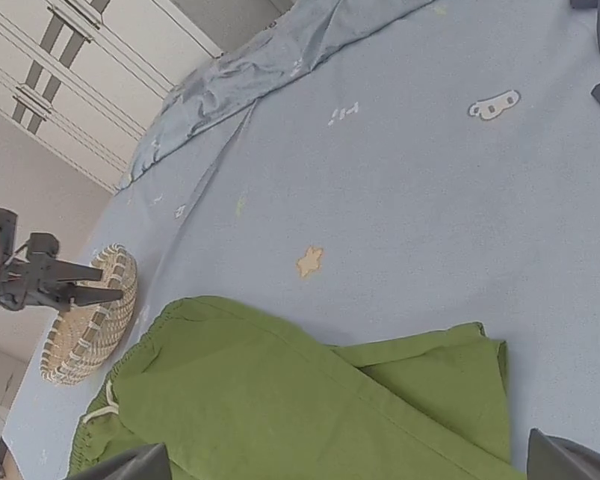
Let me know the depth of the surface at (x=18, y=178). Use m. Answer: 2.26 meters or so.
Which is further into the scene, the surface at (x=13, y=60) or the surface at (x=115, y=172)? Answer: The surface at (x=115, y=172) is further.
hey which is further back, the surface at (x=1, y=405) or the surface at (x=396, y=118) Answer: The surface at (x=1, y=405) is the farther one.
